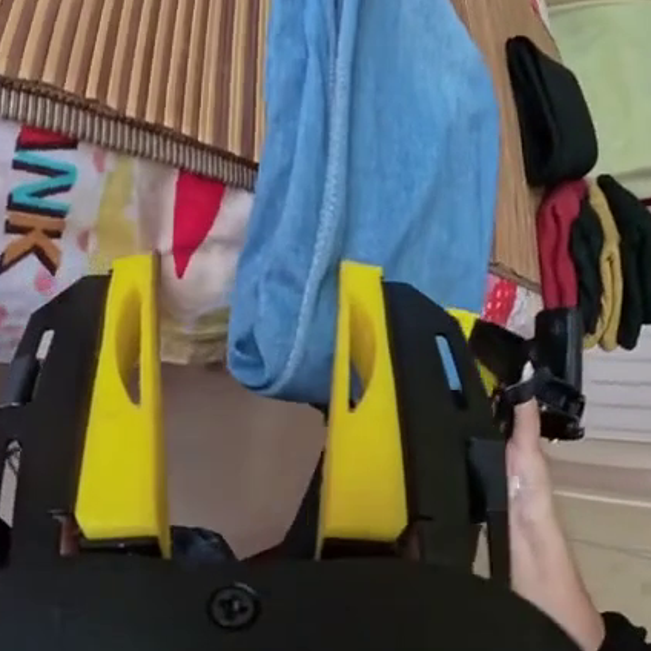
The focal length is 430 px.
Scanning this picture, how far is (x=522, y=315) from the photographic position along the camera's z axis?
70.2cm

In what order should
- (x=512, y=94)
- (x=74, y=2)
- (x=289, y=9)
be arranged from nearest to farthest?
(x=74, y=2) < (x=289, y=9) < (x=512, y=94)

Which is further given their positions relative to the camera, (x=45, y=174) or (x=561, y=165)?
(x=561, y=165)

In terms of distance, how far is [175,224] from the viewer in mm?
185

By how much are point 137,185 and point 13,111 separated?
6.1 cm

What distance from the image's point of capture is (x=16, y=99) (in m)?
0.11

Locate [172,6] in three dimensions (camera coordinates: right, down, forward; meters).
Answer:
(-0.067, -0.148, 0.158)

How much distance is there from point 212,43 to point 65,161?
10.1 centimetres

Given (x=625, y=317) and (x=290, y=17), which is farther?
(x=625, y=317)

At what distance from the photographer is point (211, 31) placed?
0.587 ft

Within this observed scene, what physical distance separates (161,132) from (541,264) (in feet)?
2.67

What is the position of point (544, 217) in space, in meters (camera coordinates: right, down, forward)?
(0.439, -0.200, 0.792)

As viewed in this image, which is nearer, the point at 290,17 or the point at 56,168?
the point at 56,168

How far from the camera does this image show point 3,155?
116mm

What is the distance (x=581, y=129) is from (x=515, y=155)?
276 millimetres

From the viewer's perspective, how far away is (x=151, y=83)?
15.5 cm

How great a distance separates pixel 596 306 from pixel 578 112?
0.40 metres

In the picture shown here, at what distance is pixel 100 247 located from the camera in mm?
160

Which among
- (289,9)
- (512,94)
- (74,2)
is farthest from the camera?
(512,94)

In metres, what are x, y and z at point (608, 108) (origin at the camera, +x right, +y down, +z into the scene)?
(1.431, -0.988, 1.721)

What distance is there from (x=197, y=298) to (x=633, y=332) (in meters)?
0.91

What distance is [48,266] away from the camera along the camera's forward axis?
146mm

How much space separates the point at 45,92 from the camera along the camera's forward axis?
12.0cm
